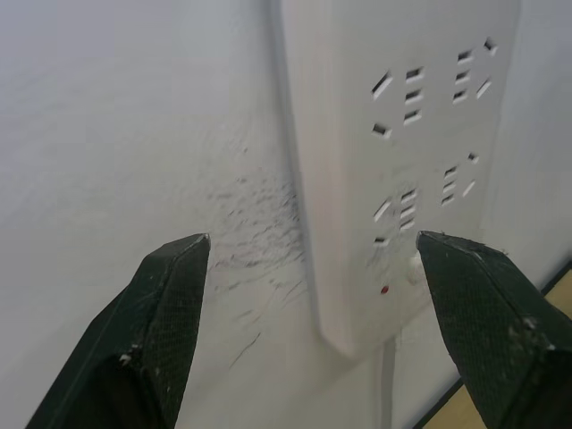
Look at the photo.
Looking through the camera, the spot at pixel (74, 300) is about 0.101 meters away.
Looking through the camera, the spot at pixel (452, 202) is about 0.143 meters away.
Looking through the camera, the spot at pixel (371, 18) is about 0.091 meters away.
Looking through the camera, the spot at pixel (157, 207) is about 0.106 meters away.
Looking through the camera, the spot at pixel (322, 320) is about 0.159 meters away.
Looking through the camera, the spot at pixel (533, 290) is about 0.066 meters away.
